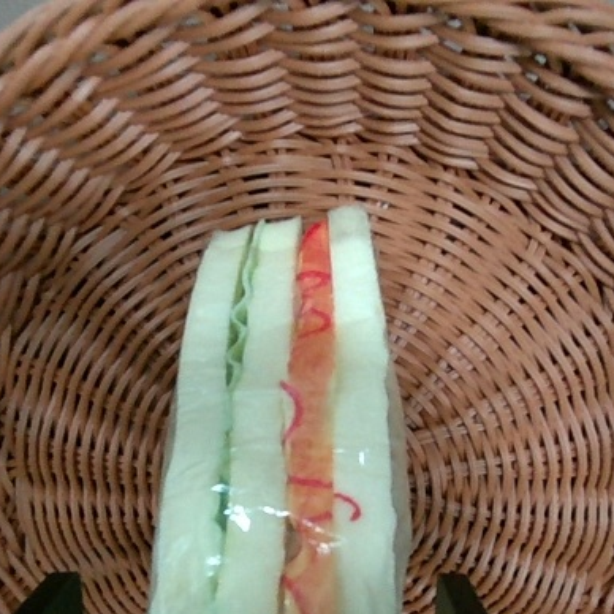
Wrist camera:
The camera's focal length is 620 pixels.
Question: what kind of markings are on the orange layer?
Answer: it has red squiggly lines on it.

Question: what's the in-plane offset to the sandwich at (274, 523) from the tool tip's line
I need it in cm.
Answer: Go 0.5 cm to the right and 3.2 cm up.

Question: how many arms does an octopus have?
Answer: an octopus has eight arms.

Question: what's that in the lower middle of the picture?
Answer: it's a sandwich, or a toy one, in clear plastic wrap.

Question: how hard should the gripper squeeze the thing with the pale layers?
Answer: gently, so it doesn't get squashed

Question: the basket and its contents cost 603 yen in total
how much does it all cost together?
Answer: 603 yen

